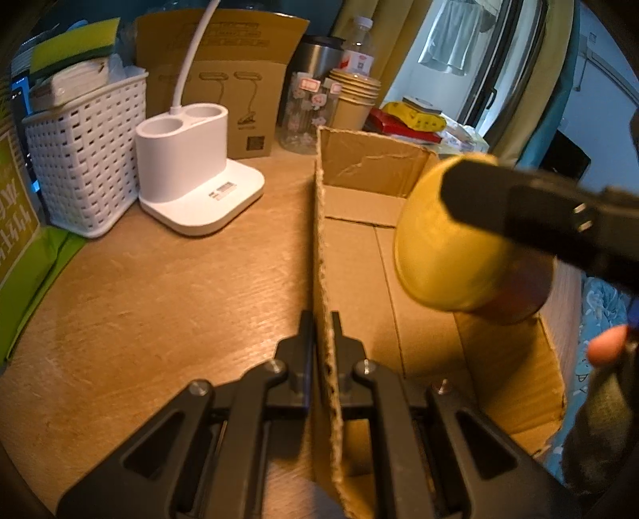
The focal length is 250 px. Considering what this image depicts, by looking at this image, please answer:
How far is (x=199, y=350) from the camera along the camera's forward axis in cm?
11.9

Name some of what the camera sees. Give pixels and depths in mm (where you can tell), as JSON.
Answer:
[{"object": "counter", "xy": [159, 288], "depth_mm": 135}, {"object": "white basket", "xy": [84, 160]}, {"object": "cardboard box", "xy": [359, 248], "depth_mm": 197}]

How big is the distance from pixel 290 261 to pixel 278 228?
36 mm

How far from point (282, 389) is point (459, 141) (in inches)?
26.22

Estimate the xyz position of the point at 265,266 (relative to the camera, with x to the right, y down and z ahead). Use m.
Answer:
(-0.036, 0.006, 0.169)

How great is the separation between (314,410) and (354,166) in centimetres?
21.5

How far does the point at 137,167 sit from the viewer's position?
0.535 feet

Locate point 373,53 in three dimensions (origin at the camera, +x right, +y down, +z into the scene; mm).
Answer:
(107, -388, 336)

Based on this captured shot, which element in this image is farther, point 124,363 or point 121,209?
point 121,209

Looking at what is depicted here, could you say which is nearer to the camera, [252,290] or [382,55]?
[252,290]

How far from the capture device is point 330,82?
0.236 m

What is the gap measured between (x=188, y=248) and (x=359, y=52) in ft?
1.259

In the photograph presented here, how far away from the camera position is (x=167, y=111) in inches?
6.84

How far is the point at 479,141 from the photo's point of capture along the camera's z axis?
53.4cm

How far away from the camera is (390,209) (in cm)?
23.9

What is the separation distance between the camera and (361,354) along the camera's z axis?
0.088 m

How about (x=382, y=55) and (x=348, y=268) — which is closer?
(x=348, y=268)

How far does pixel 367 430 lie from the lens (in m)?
0.107
